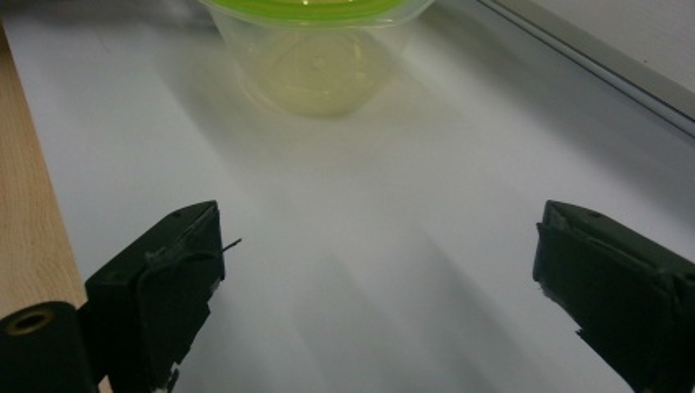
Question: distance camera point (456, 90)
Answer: 0.177 meters

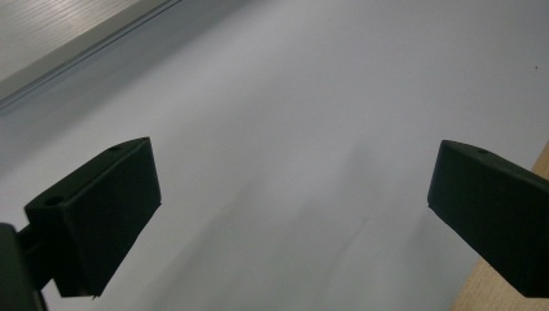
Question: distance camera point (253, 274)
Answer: 0.118 meters

